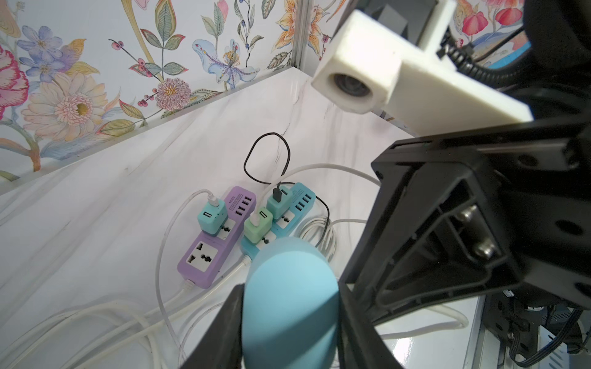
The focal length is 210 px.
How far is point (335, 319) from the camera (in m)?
0.081
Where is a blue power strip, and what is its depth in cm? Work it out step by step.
Location: (284, 226)
Edge pixels: (247, 255), (310, 190)
Span in the image = √((310 - 247)² + (255 - 190)²) = 91 px
True span ≈ 15.9 cm
Depth = focal length · true span / span in the image = 210 · 15.9 / 91 = 36.7 cm
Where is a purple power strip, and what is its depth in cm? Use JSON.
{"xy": [200, 264], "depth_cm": 30.0}
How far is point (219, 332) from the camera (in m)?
0.066
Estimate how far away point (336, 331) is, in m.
0.081
